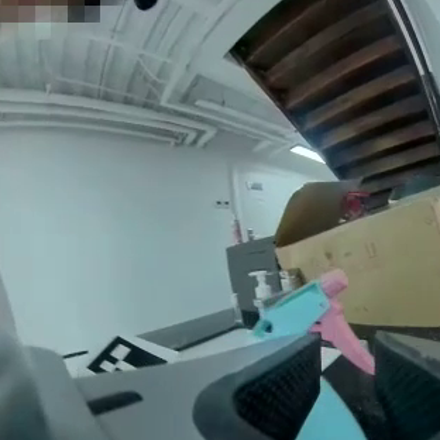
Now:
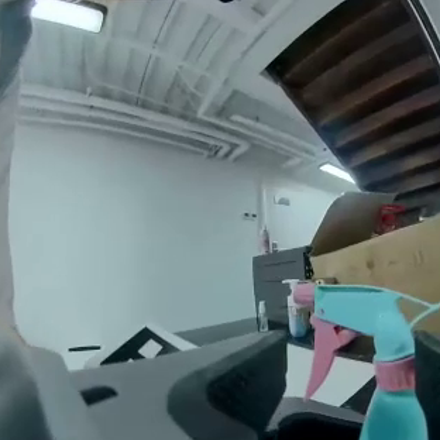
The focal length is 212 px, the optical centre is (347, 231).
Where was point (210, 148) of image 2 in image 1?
[177, 136]
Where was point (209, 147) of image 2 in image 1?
[175, 135]
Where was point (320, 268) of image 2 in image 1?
[285, 259]
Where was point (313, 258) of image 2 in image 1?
[278, 250]
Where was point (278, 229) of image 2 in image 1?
[252, 215]
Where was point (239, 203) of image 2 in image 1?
[209, 191]
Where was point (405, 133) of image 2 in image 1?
[375, 114]
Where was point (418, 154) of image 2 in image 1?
[388, 135]
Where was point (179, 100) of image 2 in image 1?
[142, 89]
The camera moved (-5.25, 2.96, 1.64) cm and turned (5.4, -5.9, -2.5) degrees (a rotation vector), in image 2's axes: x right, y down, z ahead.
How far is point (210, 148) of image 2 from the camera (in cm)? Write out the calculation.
In image 1: (177, 136)
Lens distortion: too large to triangulate
Estimated depth: about 220.9 cm
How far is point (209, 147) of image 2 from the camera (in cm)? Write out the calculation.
In image 1: (175, 135)
Lens distortion: too large to triangulate
Estimated depth: about 219.9 cm
